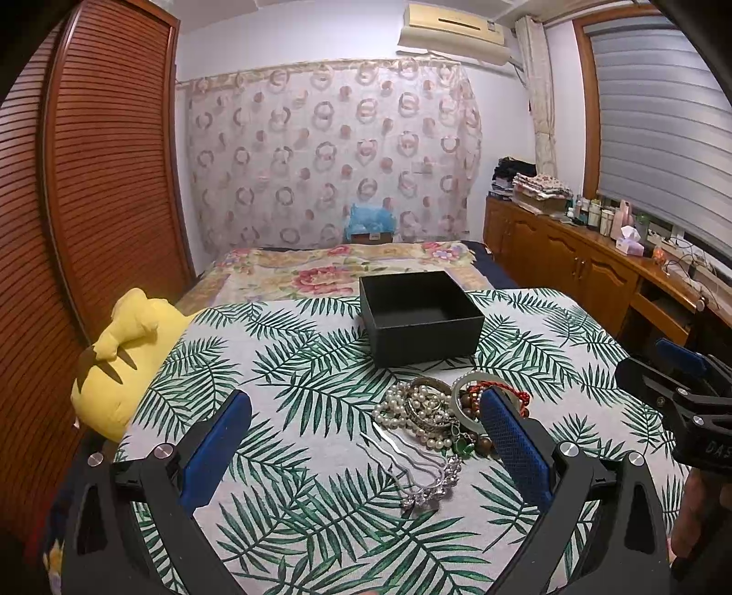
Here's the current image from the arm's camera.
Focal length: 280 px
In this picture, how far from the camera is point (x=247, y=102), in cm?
153.6
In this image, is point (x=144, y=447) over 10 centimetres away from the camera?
Yes
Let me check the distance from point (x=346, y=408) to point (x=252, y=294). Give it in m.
0.959
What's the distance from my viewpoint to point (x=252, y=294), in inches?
43.3
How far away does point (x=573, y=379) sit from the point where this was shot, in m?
0.277
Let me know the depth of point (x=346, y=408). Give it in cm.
27.0
